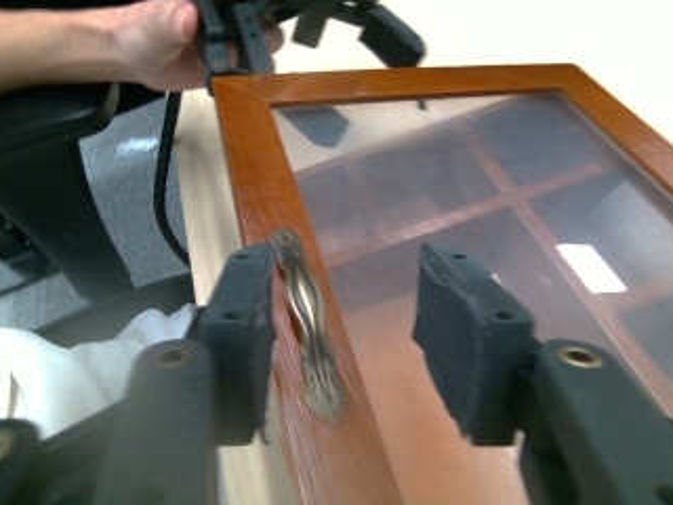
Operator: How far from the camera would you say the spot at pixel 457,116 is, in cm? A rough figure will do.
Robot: Approx. 23 centimeters.
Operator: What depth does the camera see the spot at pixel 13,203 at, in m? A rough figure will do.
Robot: Approx. 0.39 meters.
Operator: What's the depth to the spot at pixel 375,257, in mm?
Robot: Approx. 173 millimeters.
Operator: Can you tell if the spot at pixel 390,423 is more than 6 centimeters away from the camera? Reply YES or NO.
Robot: YES.
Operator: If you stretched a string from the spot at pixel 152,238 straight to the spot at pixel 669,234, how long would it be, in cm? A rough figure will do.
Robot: Approx. 131 centimeters.
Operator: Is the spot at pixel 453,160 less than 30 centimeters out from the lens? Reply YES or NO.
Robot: YES.
